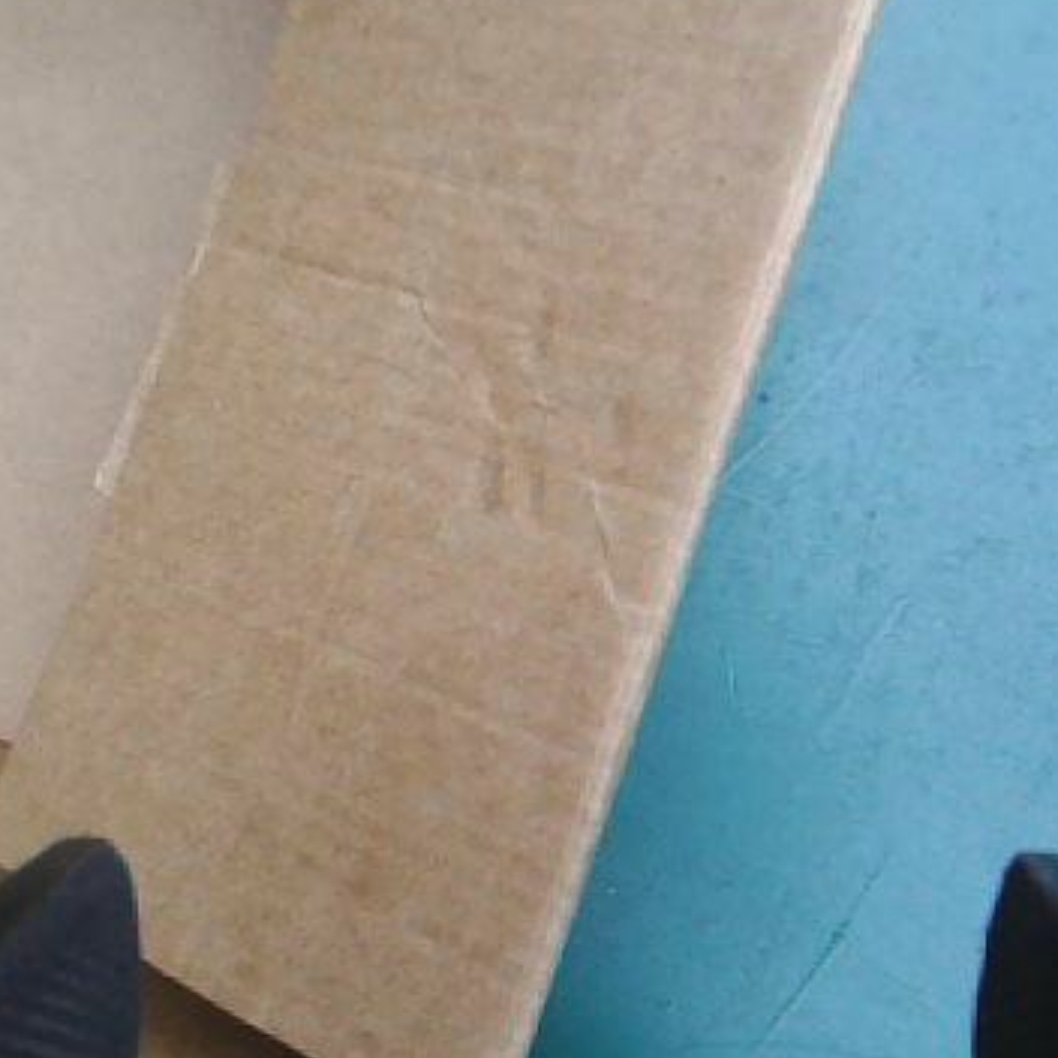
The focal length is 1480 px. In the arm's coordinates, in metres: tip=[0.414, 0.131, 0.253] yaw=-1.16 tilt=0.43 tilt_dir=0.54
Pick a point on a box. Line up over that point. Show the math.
Box: at (410, 458)
Where the gripper would land: (578, 863)
Gap right in the image: about -0.024 m
Gap up in the image: about 0.050 m
Image right, in the arm's axes = (cos(yaw), sin(yaw)) = (cos(-1.16), sin(-1.16)) = (0.399, -0.917)
Image up, in the arm's axes = (-sin(yaw), cos(yaw)) = (0.917, 0.399)
Move = gap right * image right + gap up * image up = -0.024 * (0.399, -0.917) + 0.050 * (0.917, 0.399) = (0.036, 0.042) m
New position = tip + move = (0.414, 0.131) + (0.036, 0.042) = (0.450, 0.173) m
Distance to move = sqrt(0.036^2 + 0.042^2) = 0.055 m
Lined up before the move (within 0.02 m)? 0.055 >= 0.02, so no
